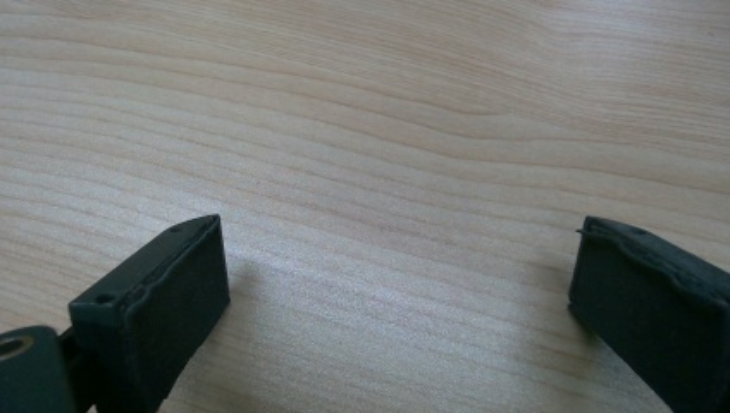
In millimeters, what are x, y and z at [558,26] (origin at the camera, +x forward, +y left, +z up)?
(145, -76, 70)

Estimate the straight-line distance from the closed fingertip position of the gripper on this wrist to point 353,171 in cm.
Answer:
2.2

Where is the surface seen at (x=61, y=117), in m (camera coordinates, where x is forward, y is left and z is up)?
(0.126, 0.103, 0.030)

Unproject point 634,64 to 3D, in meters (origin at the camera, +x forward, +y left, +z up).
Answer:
(0.136, -0.099, 0.052)

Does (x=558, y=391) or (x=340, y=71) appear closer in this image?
(x=558, y=391)

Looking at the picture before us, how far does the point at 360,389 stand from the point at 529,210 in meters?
0.069

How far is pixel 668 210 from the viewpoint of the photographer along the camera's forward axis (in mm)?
111

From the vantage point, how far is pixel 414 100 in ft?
0.424

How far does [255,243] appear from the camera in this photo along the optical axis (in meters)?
0.107

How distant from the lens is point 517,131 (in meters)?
0.123

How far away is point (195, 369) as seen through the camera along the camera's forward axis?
0.092 metres

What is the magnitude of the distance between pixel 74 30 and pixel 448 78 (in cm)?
14.6

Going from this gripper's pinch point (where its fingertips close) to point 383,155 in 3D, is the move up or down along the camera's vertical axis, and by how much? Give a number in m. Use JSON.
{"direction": "up", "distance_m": 0.023}

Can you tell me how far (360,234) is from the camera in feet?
0.354

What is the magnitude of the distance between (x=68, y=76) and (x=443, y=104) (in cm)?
13.5

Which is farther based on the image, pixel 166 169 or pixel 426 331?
pixel 166 169

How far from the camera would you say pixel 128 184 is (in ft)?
0.377

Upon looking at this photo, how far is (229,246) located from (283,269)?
1.7cm

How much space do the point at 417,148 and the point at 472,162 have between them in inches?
0.70

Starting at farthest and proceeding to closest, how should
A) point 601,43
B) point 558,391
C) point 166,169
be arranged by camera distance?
point 601,43
point 166,169
point 558,391

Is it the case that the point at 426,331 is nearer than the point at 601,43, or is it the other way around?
the point at 426,331

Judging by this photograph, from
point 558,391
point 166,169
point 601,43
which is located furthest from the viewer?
point 601,43

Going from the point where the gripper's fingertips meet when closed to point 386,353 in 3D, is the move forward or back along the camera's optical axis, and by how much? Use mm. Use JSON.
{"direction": "back", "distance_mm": 18}

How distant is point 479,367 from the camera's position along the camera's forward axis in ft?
0.303

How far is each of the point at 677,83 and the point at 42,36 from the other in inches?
9.35

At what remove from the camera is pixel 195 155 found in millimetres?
120

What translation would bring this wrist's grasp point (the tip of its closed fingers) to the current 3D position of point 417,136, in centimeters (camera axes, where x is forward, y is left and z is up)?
(1.0, -0.9, 2.9)
